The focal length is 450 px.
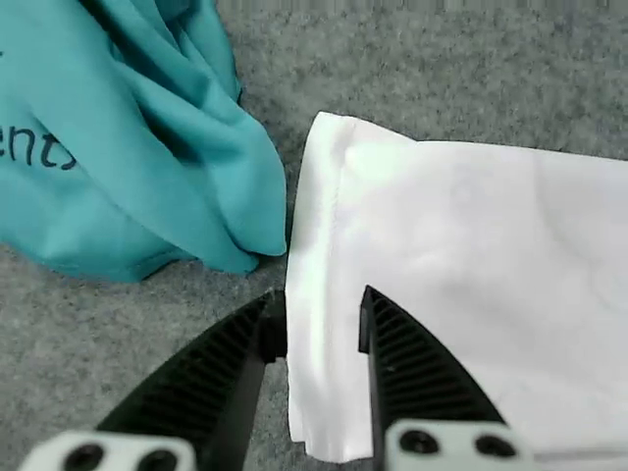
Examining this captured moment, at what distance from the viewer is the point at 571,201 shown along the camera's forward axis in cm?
19.8

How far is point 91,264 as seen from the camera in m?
0.18

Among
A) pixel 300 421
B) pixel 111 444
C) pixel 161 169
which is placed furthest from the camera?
pixel 300 421

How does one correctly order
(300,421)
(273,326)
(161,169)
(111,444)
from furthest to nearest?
1. (300,421)
2. (161,169)
3. (273,326)
4. (111,444)

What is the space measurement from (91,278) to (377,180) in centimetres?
13.6

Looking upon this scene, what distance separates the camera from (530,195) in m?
0.20

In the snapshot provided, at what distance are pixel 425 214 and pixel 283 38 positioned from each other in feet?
0.36

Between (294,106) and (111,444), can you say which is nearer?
(111,444)

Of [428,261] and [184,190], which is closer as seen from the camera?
[184,190]

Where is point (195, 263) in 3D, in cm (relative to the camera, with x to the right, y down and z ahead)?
(-4.8, 1.5, 20.1)

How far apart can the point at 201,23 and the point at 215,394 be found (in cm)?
18.1

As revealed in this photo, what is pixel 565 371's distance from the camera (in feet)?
0.62

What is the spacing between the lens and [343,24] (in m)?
0.22

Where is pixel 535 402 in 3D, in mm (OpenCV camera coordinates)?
(97, 72, 187)

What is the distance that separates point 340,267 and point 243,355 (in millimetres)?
101

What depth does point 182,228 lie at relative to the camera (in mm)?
153

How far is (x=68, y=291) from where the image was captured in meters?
0.20

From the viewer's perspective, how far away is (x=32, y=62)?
0.15 meters

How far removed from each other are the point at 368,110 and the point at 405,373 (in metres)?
0.14

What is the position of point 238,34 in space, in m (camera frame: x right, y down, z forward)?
(-0.031, -0.095, 0.219)

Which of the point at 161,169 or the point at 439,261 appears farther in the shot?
the point at 439,261

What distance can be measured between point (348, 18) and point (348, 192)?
8.7 cm

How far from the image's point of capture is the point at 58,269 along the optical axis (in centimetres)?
19.1
